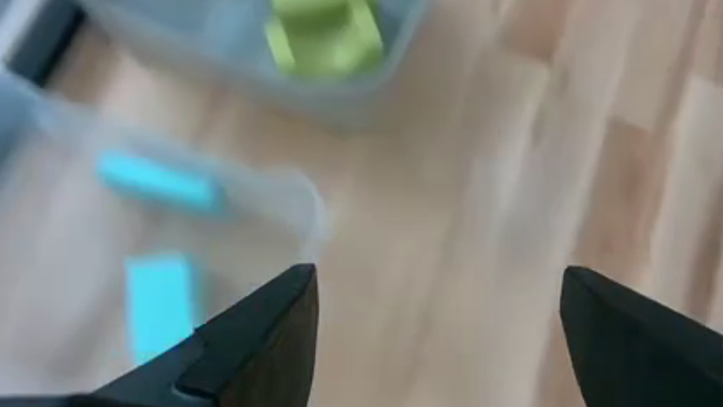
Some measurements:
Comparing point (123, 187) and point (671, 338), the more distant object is point (123, 187).
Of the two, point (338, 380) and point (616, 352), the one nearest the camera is point (616, 352).
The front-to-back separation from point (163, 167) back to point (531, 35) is 2.2 inches.
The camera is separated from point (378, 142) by 13.0 inches.
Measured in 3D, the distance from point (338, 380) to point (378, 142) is 5.3 inches.
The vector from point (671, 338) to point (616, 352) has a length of 0.5 inches.
